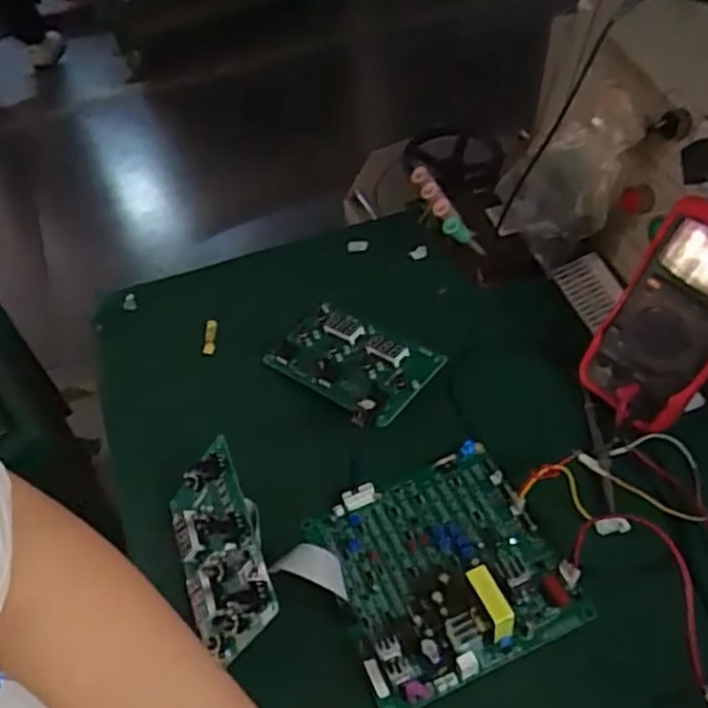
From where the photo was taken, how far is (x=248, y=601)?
0.52m

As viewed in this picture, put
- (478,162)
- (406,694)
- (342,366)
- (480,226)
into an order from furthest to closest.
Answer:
(478,162), (480,226), (342,366), (406,694)

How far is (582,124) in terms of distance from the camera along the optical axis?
742 mm

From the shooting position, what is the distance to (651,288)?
1.966 feet

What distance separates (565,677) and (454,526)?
140 mm

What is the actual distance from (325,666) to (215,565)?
0.12m

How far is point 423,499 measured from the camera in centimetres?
63.0

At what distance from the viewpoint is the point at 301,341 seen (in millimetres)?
753

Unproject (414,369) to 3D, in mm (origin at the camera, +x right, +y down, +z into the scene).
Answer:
(58, 15, 693)

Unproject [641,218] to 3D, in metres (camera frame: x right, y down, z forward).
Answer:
(0.283, -0.133, 0.715)

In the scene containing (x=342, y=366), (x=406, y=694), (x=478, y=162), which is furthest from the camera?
(x=478, y=162)

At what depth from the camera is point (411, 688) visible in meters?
0.51

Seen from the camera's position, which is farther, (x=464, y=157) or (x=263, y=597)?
(x=464, y=157)

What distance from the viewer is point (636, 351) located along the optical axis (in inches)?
24.44

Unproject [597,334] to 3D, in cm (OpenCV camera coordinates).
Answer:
(21.9, -1.8, 65.1)

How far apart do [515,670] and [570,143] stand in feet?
1.70

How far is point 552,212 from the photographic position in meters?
0.76

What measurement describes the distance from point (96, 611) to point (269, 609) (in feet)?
0.76

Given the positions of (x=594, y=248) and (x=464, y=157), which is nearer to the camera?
(x=594, y=248)

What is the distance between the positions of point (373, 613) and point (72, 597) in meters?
0.30

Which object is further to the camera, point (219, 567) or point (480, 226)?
point (480, 226)

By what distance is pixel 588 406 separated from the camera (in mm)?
661

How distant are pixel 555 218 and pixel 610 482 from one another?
30.0 cm
